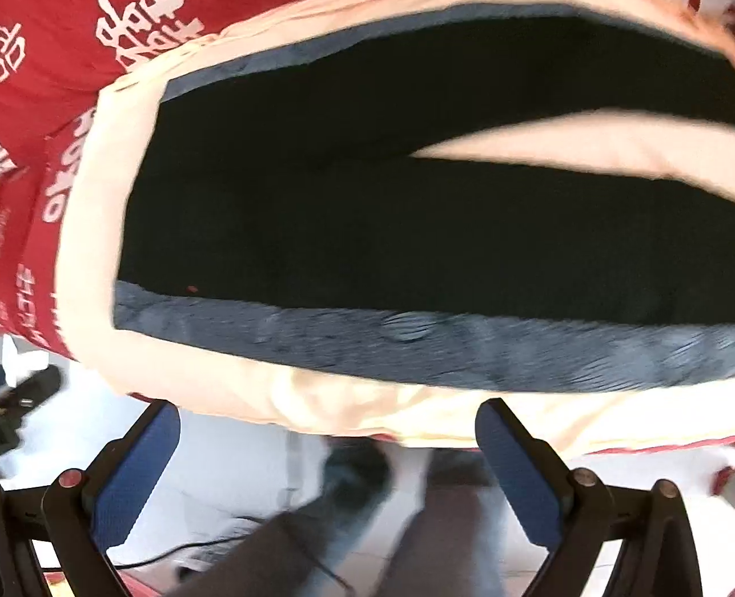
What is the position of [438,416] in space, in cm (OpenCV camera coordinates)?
(5.8, 9.3, 26.6)

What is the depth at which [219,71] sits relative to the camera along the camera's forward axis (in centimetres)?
35.9

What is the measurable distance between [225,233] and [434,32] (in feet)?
0.969

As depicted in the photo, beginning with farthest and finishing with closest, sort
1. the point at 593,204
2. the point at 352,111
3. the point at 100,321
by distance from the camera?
the point at 100,321
the point at 352,111
the point at 593,204

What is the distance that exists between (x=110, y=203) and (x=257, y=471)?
84.4 centimetres

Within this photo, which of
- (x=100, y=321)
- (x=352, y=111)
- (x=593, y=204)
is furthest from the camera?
(x=100, y=321)

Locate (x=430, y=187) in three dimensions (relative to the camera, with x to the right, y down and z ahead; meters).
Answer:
(0.051, -0.087, 0.264)

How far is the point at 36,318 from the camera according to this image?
0.485 m

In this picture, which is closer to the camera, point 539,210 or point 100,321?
point 539,210

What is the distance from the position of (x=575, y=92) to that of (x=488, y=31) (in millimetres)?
104

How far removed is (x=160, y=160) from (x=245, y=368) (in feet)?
0.917

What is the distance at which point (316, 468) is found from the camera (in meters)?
0.878

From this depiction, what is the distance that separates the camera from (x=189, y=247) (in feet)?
1.073

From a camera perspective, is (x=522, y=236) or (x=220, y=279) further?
(x=220, y=279)

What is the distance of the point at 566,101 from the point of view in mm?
230

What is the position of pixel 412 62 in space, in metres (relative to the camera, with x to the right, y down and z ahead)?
(0.049, -0.223, 0.278)

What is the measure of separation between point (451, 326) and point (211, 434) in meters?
0.988

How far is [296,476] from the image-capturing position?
0.891 m

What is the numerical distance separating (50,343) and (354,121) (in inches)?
26.87

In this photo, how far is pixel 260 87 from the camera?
1.105 feet

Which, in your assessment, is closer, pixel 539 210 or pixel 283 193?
pixel 539 210

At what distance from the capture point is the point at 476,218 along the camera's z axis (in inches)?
9.88

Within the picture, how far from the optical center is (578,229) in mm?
226
